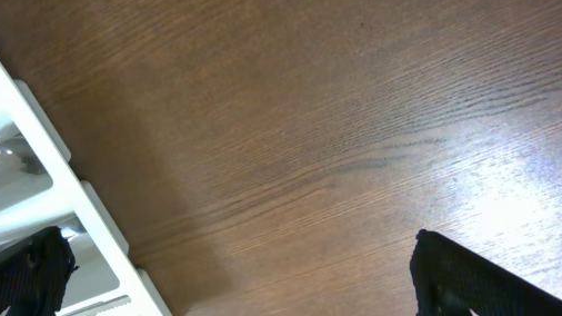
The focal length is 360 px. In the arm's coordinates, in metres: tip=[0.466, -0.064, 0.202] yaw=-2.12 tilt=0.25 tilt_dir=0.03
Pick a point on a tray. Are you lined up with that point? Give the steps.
Tray: at (10, 92)
Where the gripper would land: (275, 101)
Offset right in the image ≈ -0.211 m
Offset up in the image ≈ 0.008 m
Image right, in the arm's axes = (cos(yaw), sin(yaw)) = (cos(-2.12), sin(-2.12)) = (-0.522, -0.853)
Image up, in the arm's axes = (-sin(yaw), cos(yaw)) = (0.853, -0.522)
Move = offset right * image right + offset up * image up = -0.211 * (-0.522, -0.853) + 0.008 * (0.853, -0.522) = (0.117, 0.176) m
Target = tip + move = (0.466, -0.064) + (0.117, 0.176) = (0.583, 0.112) m
Length of the move = sqrt(0.117^2 + 0.176^2) = 0.211 m
Lined up (within 0.02 m)? 0.211 >= 0.02, so no
